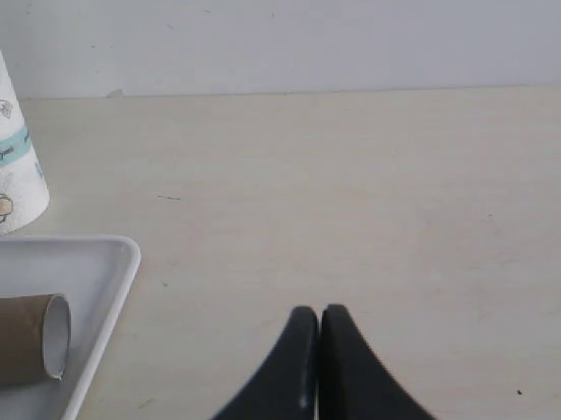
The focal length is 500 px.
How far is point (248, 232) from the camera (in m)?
0.408
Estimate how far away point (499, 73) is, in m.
0.628
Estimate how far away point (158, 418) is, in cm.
27.6
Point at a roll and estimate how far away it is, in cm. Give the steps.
Pixel: (35, 323)
Opposite edges: (35, 296), (35, 381)
Span in pixels = 381 − 296 = 85 px
Real span ≈ 4.6 cm
Depth = focal length × real span / span in pixels = 500 × 4.6 / 85 = 27.1 cm
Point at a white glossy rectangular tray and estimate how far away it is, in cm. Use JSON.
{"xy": [91, 269], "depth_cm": 37.5}
